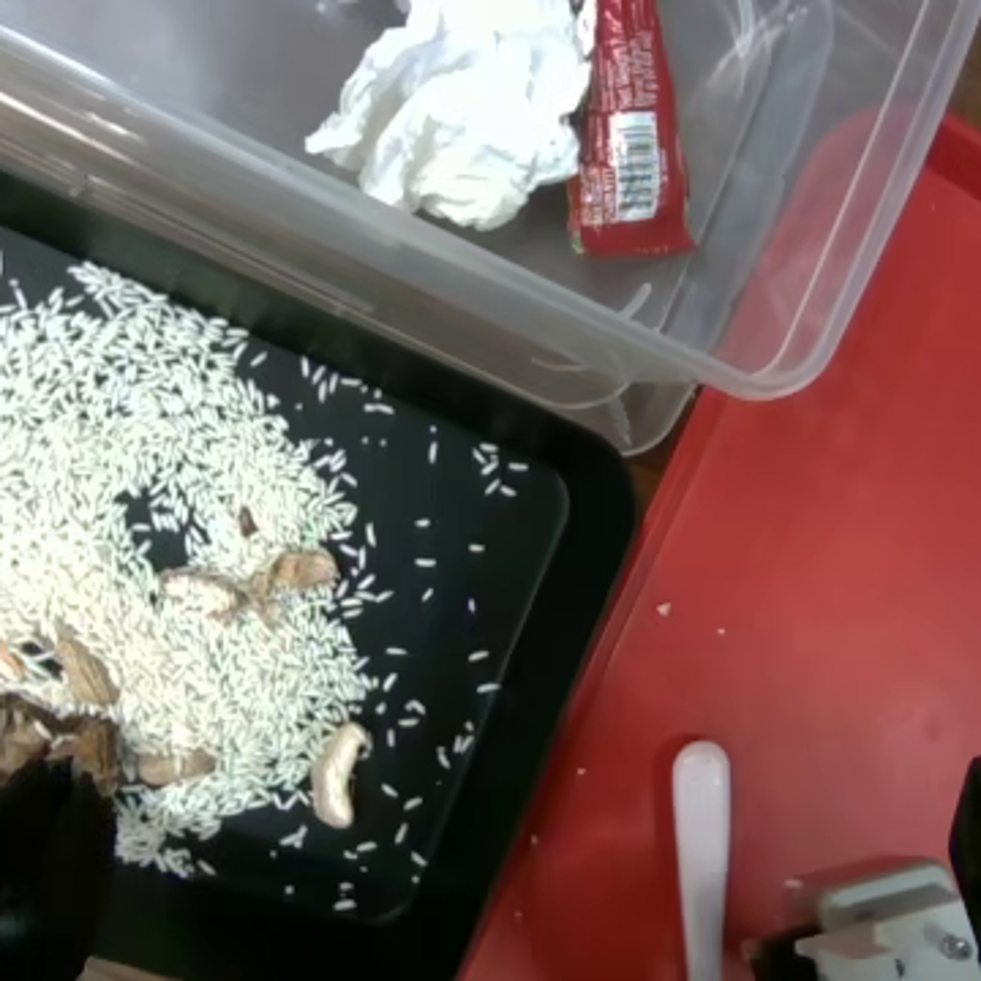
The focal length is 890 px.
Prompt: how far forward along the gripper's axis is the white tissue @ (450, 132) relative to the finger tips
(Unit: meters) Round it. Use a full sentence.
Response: Measured along the approach axis, the fingertips are short of the white tissue @ (450, 132) by 0.21 meters.

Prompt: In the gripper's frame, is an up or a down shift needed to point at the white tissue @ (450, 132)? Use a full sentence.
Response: In the gripper's frame, the vertical direction toward the white tissue @ (450, 132) is up.

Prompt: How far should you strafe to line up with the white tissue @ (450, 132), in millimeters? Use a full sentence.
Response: With respect to the gripper tips, the lateral displacement of the white tissue @ (450, 132) is 24 millimeters left.

